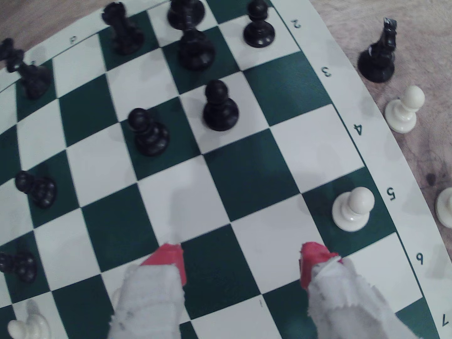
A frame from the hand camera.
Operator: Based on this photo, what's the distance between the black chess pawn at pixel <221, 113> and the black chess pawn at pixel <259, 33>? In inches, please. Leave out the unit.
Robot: 2.1
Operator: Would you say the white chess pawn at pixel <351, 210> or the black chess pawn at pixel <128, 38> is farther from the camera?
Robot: black chess pawn
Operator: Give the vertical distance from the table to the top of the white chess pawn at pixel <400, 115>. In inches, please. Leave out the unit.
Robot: 1.2
